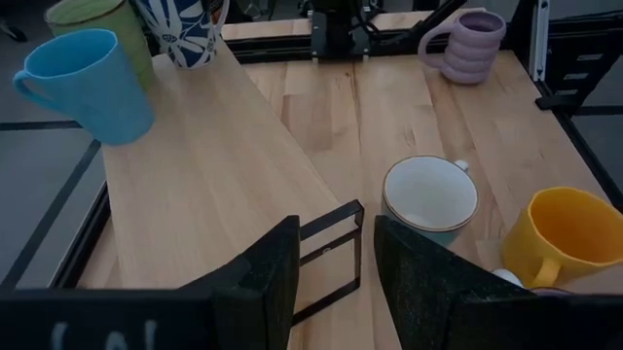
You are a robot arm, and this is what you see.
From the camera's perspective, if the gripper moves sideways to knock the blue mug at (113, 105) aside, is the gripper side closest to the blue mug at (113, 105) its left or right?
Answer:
Left
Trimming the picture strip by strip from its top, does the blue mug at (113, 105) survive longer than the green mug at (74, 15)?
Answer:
Yes
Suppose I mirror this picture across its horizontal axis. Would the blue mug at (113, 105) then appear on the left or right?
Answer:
Left
